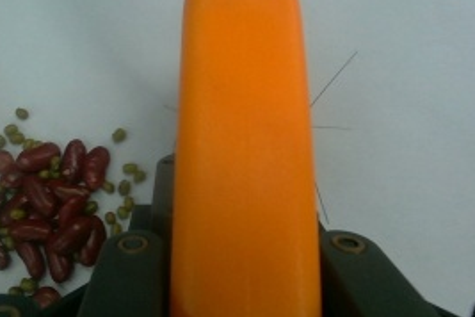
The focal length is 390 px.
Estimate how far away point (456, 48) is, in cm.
15.5
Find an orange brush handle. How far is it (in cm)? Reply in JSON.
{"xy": [244, 260], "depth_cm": 6.6}
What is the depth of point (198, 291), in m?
0.065
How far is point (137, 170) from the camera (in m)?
0.138
